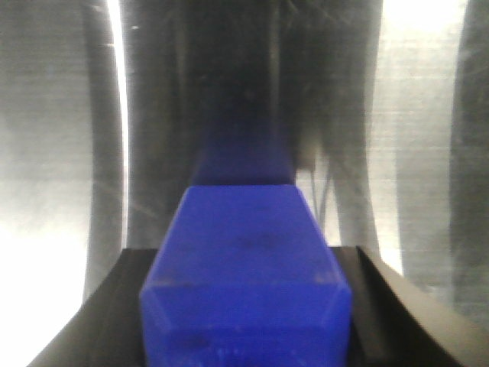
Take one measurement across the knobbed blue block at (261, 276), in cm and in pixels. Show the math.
Real span: about 3.7 cm
Endpoints: (148, 276), (343, 276)
Apparent span = 343 - 148 = 195 px
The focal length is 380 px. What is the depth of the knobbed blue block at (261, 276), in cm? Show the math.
Depth = focal length * real span / apparent span = 380 * 3.7 / 195 = 7.2 cm
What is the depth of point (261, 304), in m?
0.067
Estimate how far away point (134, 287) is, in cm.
8.5
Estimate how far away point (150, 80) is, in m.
0.134
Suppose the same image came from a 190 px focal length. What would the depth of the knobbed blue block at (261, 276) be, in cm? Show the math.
Depth = focal length * real span / apparent span = 190 * 3.7 / 195 = 3.6 cm
